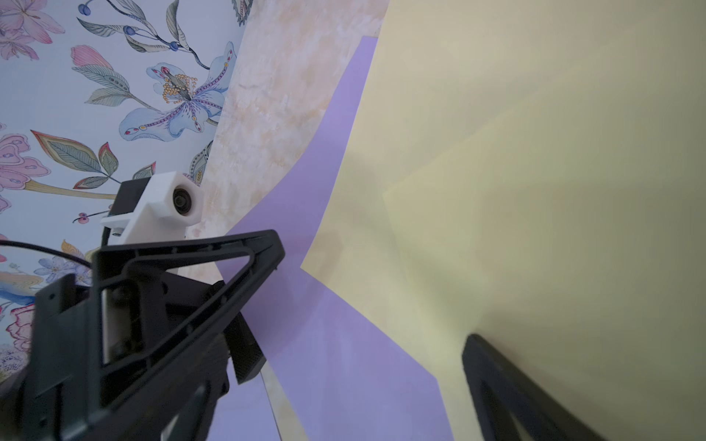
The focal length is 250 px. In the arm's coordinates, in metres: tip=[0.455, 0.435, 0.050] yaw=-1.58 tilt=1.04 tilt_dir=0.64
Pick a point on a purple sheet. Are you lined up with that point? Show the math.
Purple sheet: at (359, 389)
Spot straight below the gripper: (398, 341)
Offset right in the picture ~ -0.027 m
Offset up in the picture ~ -0.024 m
Picture right, in the arm's axes = (cos(yaw), sin(yaw)) = (cos(-1.58), sin(-1.58)) = (-0.009, -1.000)
Picture up, in the arm's axes = (-sin(yaw), cos(yaw)) = (1.000, -0.009)
Move = offset right * picture right + offset up * picture up = -0.027 * (-0.009, -1.000) + (-0.024) * (1.000, -0.009) = (-0.024, 0.027) m
New position = tip + move = (0.455, 0.435) + (-0.024, 0.027) = (0.431, 0.462) m
Length of the move = sqrt((-0.024)**2 + 0.027**2) = 0.036 m
Lined up (within 0.02 m)? 0.036 >= 0.02, so no
